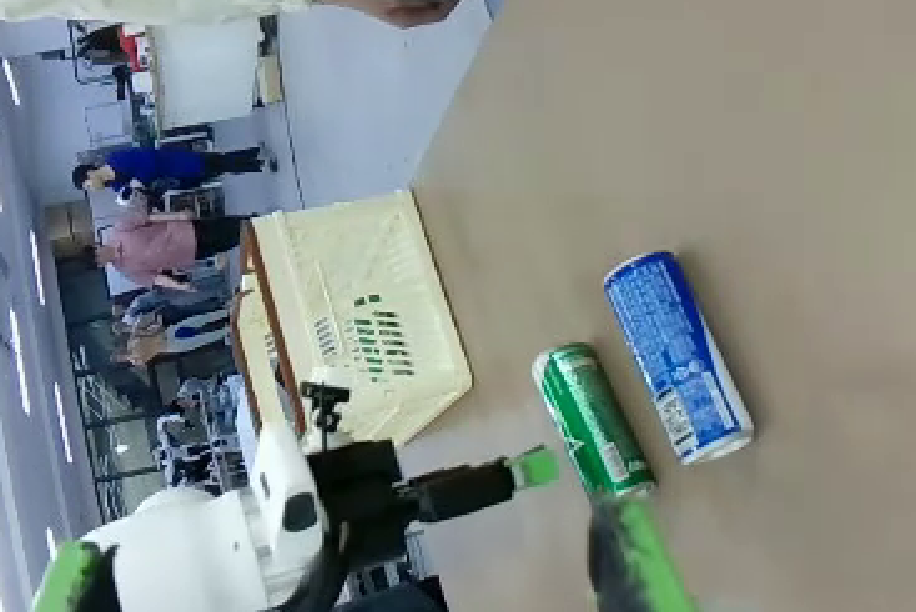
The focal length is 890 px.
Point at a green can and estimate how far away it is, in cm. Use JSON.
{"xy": [595, 418], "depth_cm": 68.0}
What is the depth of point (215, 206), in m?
5.028
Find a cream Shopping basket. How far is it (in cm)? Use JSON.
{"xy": [365, 328], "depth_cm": 99.0}
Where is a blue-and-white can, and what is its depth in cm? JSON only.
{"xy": [680, 353], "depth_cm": 53.6}
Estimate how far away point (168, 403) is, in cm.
499.4
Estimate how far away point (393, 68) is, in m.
3.145
